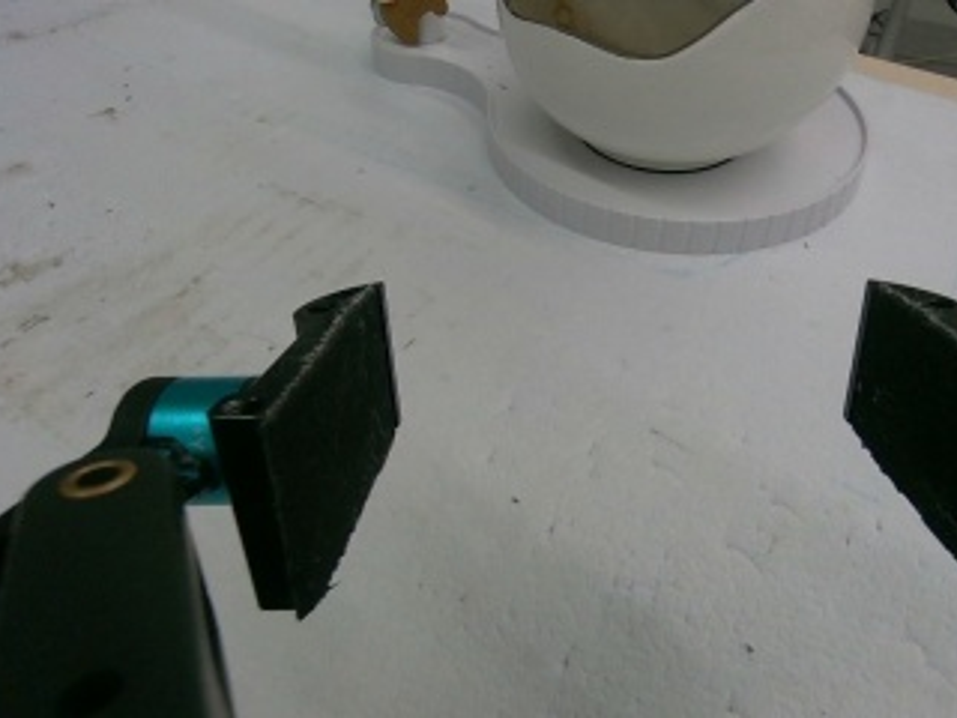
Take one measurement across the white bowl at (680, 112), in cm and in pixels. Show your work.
Actual size ≈ 11.0 cm
Opposite edges: (524, 85), (835, 85)
Apparent size = 835 - 524 = 311 px
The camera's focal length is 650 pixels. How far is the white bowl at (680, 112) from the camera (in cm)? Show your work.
Distance from the camera = focal length × actual size / apparent size = 650 × 11.0 / 311 = 23.0 cm
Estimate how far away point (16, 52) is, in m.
0.35
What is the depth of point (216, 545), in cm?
16.5
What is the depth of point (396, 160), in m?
0.28
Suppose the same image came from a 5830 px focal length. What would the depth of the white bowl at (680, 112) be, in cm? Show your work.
Distance from the camera = focal length × actual size / apparent size = 5830 × 11.0 / 311 = 206.2 cm
